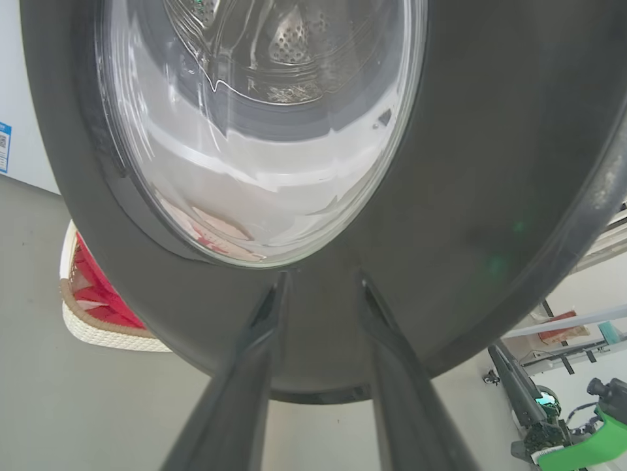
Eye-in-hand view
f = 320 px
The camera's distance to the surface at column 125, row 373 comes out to 51 cm.
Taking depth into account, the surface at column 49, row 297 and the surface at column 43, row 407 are 16 cm apart.
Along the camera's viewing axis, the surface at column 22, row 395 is 41 cm out.
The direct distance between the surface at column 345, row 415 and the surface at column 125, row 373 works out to 56 cm.
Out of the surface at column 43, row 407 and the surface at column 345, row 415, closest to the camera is the surface at column 43, row 407.
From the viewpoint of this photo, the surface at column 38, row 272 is 49 cm away.
